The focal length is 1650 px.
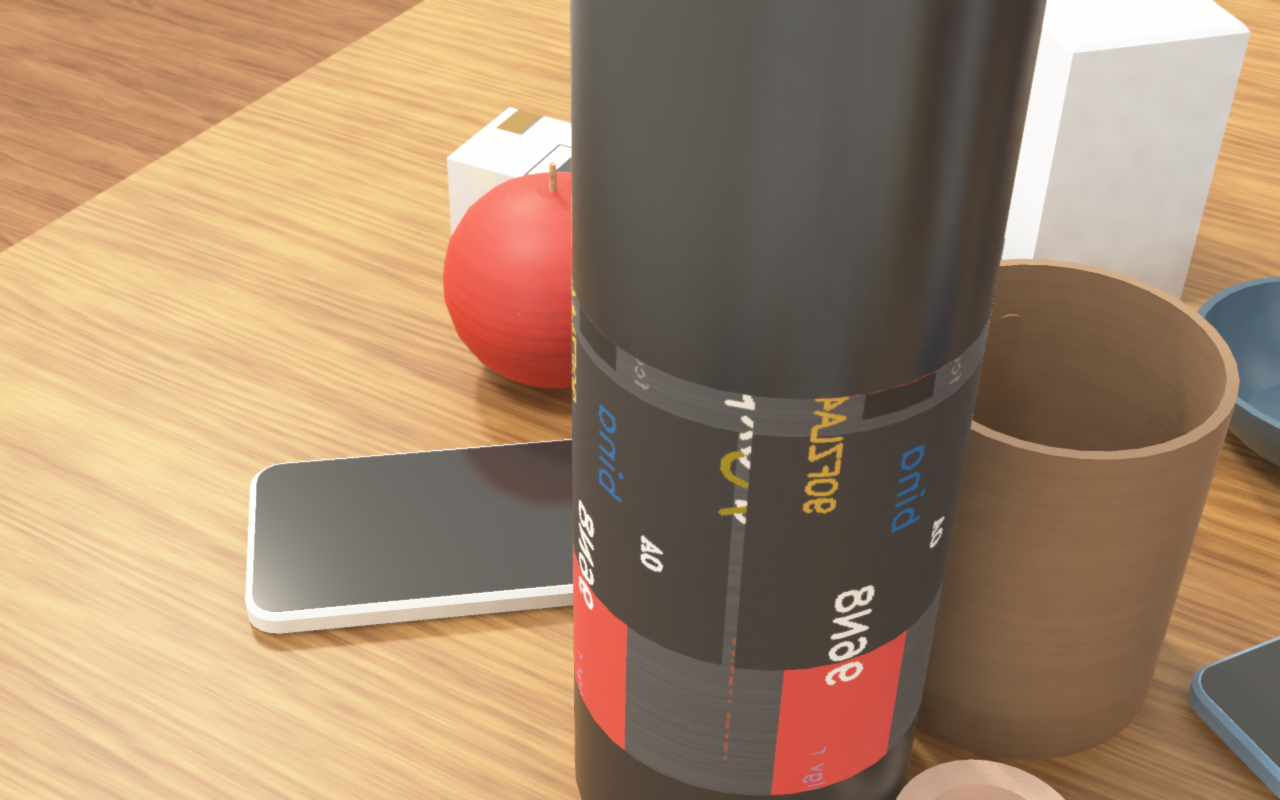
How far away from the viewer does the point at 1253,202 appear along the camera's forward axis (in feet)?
2.23

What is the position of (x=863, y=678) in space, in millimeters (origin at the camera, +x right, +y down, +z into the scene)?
(49, 62, 366)

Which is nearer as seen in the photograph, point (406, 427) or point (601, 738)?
point (601, 738)

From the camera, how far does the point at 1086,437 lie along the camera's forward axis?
18.58 inches

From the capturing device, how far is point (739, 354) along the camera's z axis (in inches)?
12.09

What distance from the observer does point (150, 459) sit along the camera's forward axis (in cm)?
53.5

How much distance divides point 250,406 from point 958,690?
0.26 meters

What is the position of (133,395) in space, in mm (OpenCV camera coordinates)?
(-172, -2, 562)

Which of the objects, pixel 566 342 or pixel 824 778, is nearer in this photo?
pixel 824 778

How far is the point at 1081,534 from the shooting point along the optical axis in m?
0.39

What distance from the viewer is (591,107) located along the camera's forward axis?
0.30 m

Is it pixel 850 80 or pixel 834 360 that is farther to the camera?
pixel 834 360

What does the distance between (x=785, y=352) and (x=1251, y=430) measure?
0.886ft

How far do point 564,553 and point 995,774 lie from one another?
0.472 ft

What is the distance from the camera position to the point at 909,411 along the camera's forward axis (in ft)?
1.05

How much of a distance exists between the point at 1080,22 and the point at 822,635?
0.939 feet

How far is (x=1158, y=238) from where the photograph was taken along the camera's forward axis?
0.59 meters
